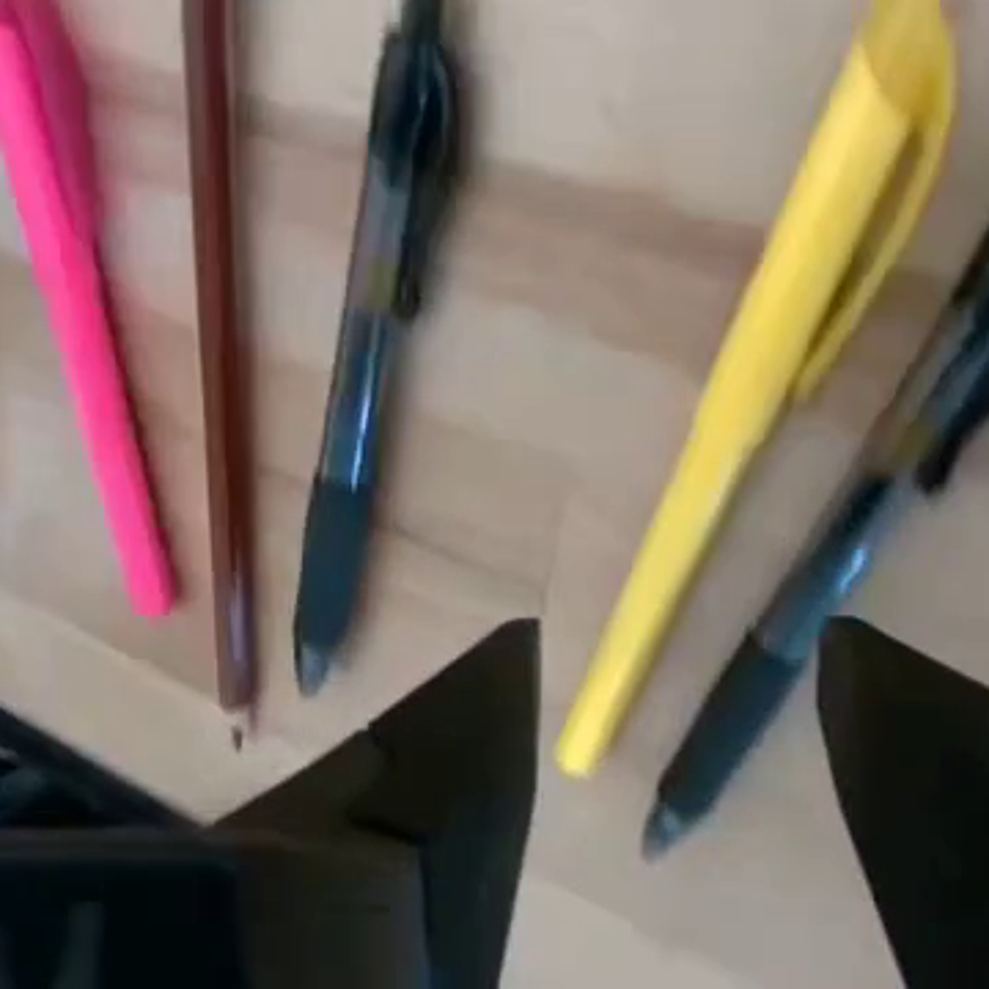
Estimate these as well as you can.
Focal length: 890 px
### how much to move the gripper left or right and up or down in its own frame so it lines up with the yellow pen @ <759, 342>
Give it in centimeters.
right: 1.3; up: 3.2

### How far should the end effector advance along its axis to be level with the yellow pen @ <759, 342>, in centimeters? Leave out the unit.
2.8

